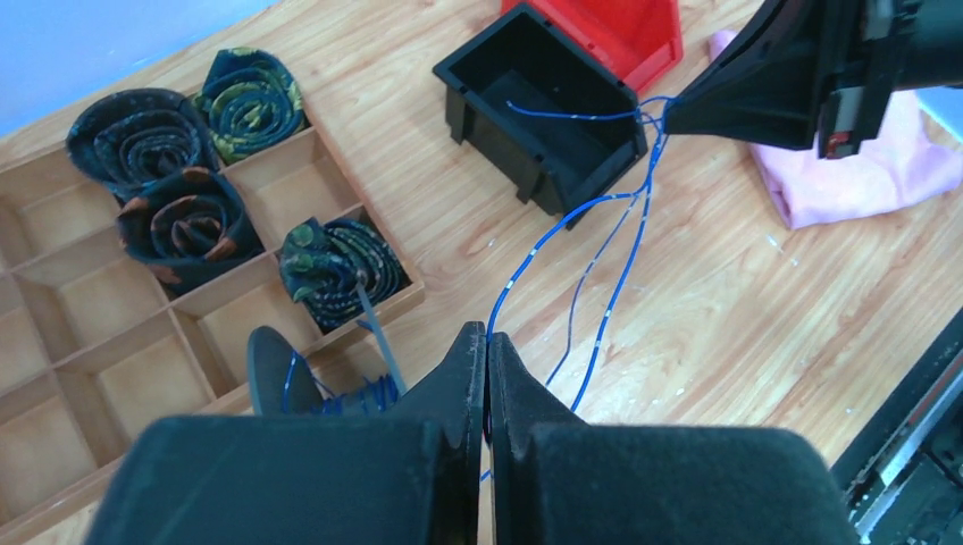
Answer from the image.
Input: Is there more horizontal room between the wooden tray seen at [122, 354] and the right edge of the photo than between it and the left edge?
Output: Yes
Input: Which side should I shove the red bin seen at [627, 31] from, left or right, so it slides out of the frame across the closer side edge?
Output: Left
